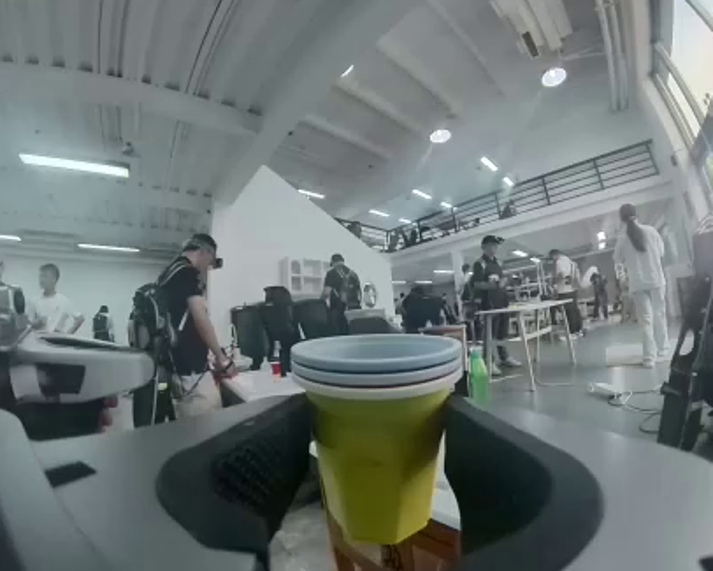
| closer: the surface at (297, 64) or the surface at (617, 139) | the surface at (297, 64) |
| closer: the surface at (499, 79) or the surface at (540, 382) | the surface at (540, 382) |
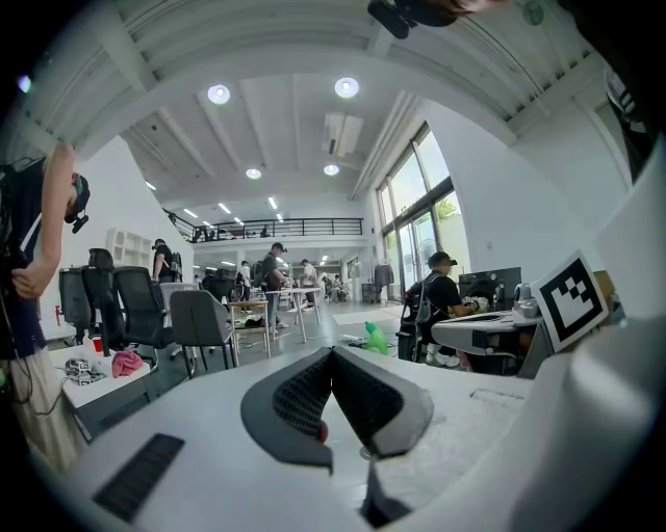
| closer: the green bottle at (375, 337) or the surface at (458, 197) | the green bottle at (375, 337) |
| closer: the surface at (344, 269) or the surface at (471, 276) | the surface at (471, 276) |
